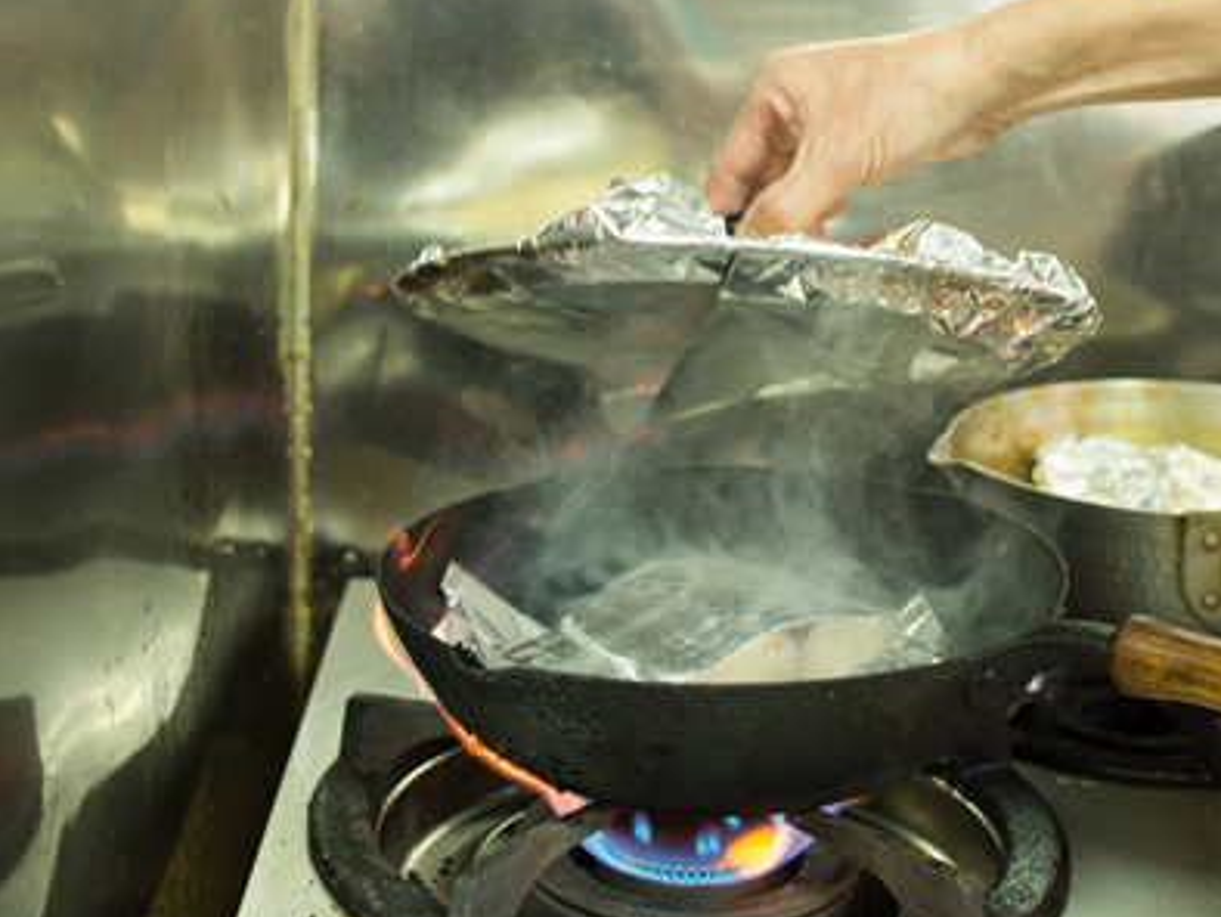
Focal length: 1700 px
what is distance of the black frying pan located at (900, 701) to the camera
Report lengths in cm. 56cm.
